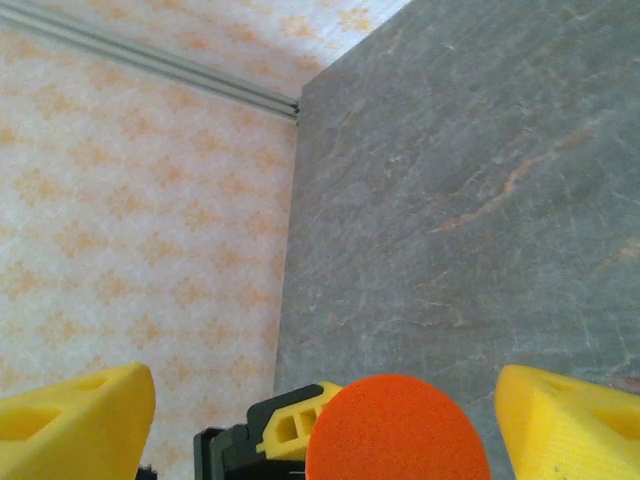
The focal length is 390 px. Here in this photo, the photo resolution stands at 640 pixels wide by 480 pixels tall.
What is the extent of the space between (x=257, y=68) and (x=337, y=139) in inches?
9.17

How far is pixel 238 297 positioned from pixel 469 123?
1.749 ft

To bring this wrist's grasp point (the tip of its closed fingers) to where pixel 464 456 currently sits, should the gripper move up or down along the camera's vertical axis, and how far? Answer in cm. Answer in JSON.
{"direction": "down", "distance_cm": 2.6}

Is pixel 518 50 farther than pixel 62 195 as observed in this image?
No

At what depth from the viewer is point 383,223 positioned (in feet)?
1.657

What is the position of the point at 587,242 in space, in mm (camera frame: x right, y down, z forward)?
(201, 4, 296)

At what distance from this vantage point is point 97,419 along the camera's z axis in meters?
0.071

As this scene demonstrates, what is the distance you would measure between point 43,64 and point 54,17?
0.244ft

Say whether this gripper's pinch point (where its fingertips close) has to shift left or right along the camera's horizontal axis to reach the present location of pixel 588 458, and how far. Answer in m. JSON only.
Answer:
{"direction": "right", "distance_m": 0.043}

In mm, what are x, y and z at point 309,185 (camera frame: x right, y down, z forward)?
(-26, -90, 691)

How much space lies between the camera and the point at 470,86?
413 mm

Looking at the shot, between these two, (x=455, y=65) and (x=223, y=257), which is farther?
(x=223, y=257)

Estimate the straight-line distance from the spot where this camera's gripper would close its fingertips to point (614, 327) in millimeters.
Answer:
274

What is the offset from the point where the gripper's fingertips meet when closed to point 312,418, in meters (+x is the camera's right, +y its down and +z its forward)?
(-0.006, 0.050, 0.089)

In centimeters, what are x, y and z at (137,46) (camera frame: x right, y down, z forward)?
(-32.3, -32.9, 67.1)

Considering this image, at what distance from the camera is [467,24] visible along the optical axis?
42.9 cm

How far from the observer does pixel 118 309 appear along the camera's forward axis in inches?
25.62

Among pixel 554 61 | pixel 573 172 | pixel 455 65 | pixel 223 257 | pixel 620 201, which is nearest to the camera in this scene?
pixel 620 201

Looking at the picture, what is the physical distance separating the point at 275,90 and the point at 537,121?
22.58 inches

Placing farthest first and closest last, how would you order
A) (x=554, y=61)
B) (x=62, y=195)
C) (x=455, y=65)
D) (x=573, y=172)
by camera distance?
(x=62, y=195) → (x=455, y=65) → (x=554, y=61) → (x=573, y=172)

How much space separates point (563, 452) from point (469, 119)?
0.391 m

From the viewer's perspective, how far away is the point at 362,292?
20.57 inches

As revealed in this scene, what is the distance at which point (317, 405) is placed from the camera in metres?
0.181

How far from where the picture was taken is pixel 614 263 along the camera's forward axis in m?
0.279

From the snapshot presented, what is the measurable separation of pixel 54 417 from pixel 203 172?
71.7 centimetres

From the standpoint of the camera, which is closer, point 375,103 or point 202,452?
point 202,452

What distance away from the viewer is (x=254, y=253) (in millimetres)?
787
